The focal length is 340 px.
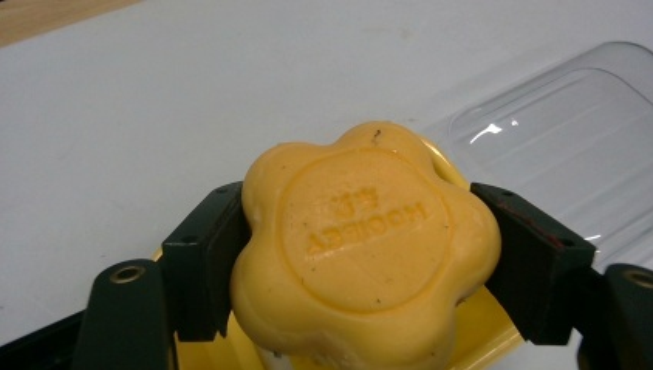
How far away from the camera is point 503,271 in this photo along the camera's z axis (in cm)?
7.8

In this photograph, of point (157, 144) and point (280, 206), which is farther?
point (157, 144)

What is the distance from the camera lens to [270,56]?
0.22m

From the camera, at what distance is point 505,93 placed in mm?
198

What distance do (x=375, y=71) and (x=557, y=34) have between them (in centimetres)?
12.5

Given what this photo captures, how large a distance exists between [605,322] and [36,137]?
26.1 centimetres

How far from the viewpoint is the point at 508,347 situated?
11.1 centimetres

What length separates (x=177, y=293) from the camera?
65mm

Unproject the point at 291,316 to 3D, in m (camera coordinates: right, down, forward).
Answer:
(-0.006, 0.022, 0.056)

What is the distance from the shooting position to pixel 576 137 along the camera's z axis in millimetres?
184

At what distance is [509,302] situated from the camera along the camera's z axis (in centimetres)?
7.6

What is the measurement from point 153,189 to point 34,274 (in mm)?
65

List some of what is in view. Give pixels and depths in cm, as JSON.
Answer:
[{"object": "clamped soap", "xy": [362, 248], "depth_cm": 6.0}]

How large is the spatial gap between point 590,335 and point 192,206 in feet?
0.53

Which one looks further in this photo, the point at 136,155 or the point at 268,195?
the point at 136,155

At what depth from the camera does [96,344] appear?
0.05 meters

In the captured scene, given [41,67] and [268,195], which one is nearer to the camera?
[268,195]

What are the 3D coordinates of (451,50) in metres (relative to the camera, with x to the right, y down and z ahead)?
(0.080, -0.086, 0.215)
